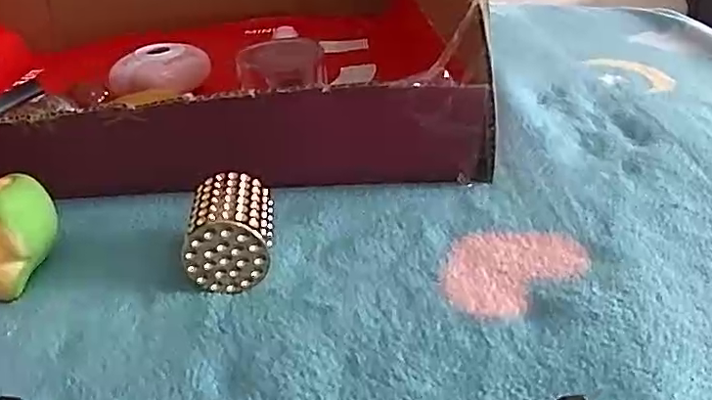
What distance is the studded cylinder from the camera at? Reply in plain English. Roughly 16.3 centimetres.
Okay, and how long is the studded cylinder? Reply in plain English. 3.6 centimetres end to end.
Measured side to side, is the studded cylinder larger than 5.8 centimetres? no
